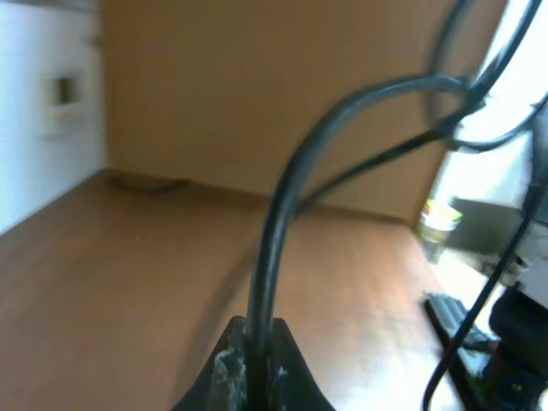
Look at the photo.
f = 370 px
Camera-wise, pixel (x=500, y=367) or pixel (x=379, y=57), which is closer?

Pixel (x=500, y=367) is the nearer one.

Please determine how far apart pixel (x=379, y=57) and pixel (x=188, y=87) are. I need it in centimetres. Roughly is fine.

I'd say 43 cm.

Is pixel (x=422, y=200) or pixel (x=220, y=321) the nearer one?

pixel (x=220, y=321)

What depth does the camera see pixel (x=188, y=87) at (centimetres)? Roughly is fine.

Approximately 87 cm.

